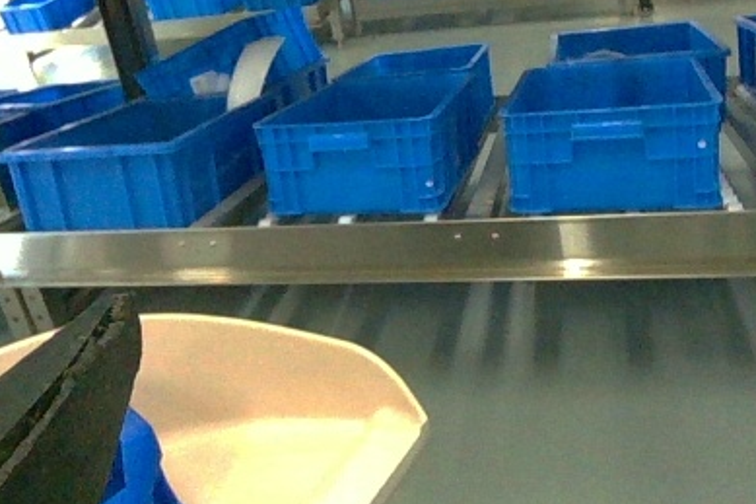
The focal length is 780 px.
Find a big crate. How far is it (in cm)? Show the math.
Position in the image: (615, 133)
Opposite edges: (506, 137), (718, 132)
Span in pixels = sqrt((718 - 506)**2 + (137 - 132)**2) = 212 px
Actual span ~ 30.5 cm
Depth = focal length * actual span / span in pixels = 780 * 30.5 / 212 = 112.2 cm
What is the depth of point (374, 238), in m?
1.24
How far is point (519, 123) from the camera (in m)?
1.18
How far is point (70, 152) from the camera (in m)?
1.32
